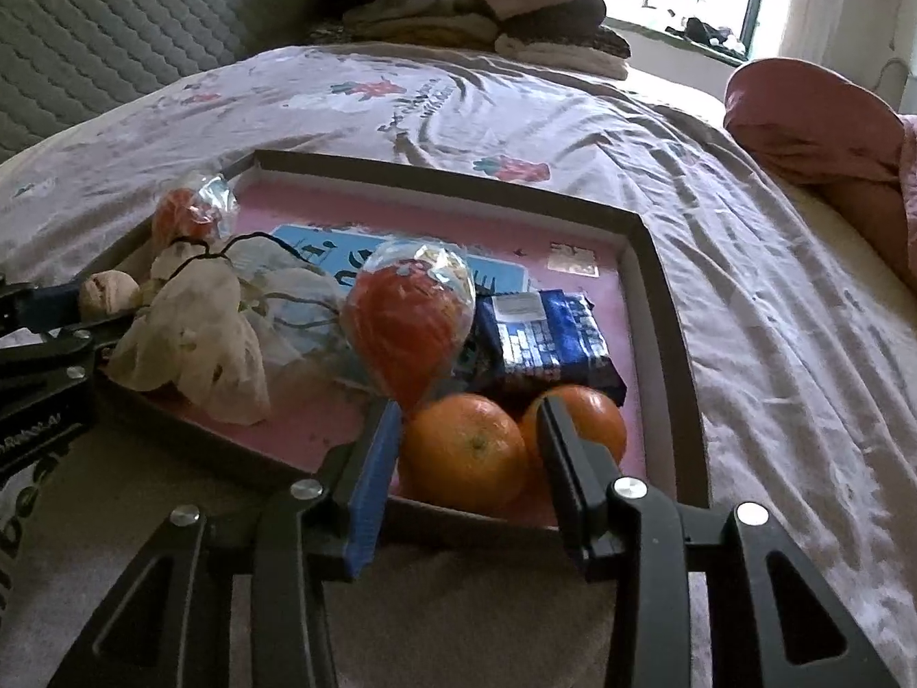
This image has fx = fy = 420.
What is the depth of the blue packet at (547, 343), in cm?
16.8
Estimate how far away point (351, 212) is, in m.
0.282
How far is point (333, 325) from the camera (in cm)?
16.9
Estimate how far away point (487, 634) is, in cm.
10.0
